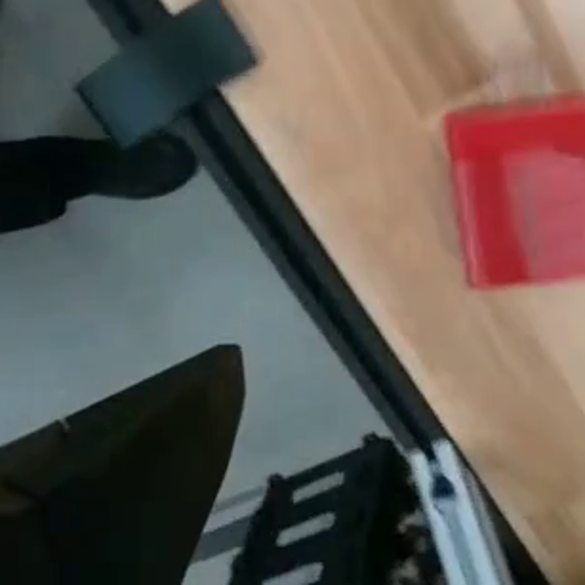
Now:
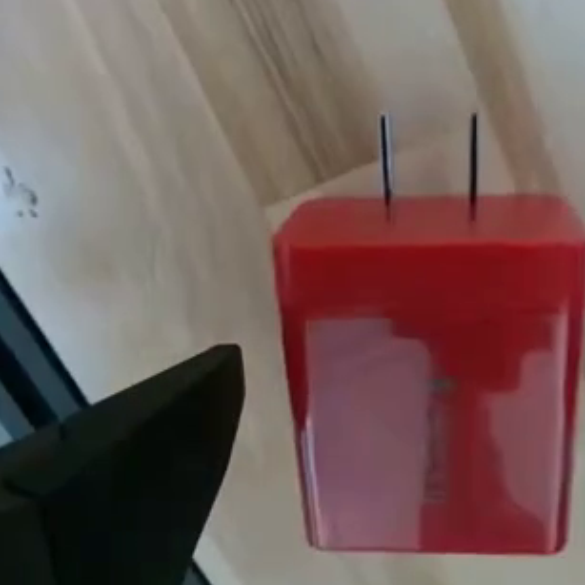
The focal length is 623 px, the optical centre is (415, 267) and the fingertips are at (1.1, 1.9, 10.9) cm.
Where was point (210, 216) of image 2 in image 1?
[393, 130]
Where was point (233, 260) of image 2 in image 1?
[406, 153]
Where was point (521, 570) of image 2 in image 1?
[577, 312]
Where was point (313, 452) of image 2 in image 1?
[470, 233]
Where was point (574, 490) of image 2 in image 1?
out of view
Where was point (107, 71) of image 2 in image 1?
[337, 57]
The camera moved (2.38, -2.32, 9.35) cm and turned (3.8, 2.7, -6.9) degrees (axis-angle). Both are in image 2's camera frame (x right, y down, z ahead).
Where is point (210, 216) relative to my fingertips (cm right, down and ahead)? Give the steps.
Same point in image 1: (393, 130)
Lens distortion: small
With the camera's turn undone = (393, 130) rotated by (-3.8, -2.7, 6.9) degrees = (378, 169)
Shift in x = 378 - 210 = 168 px
Pixels from centre = 378 - 415 = -37 px
Depth = (focal length * move right - pixels from centre * move ahead) / shift = (623 * 2.38 - (-37) * 9.35) / 168 = (1482.74 - (-345.95)) / 168 = 1828.69 / 168 = 10.9 cm
Right of the camera = (x - centre x) * depth / focal length = (210 - 415) * 10.9 / 623 = -3.6 cm
Down from the camera = (y - centre y) * depth / focal length = (216 - 267) * 10.9 / 623 = -0.9 cm
Offset = (right, down, depth) - fingertips = (-3.6, -0.9, 10.9) - (1.1, 1.9, 10.9) = (-4.7, -2.8, 0.0) cm
Between the fingers? no
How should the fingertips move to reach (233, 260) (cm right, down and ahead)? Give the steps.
Same point in image 1: (406, 153)
Lens distortion: small
With the camera's turn undone = (406, 153) rotated by (-3.8, -2.7, 6.9) degrees = (388, 193)
Shift in x = 388 - 233 = 155 px
Pixels from centre = 388 - 415 = -27 px
Depth = (focal length * move right - pixels from centre * move ahead) / shift = (623 * 2.38 - (-27) * 9.35) / 155 = (1482.74 - (-252.45)) / 155 = 1735.19 / 155 = 11.2 cm
Right of the camera = (x - centre x) * depth / focal length = (233 - 415) * 11.2 / 623 = -3.3 cm
Down from the camera = (y - centre y) * depth / focal length = (260 - 267) * 11.2 / 623 = -0.1 cm
Offset = (right, down, depth) - fingertips = (-3.3, -0.1, 11.2) - (1.1, 1.9, 10.9) = (-4.4, -2.0, 0.3) cm
Between the fingers? maybe
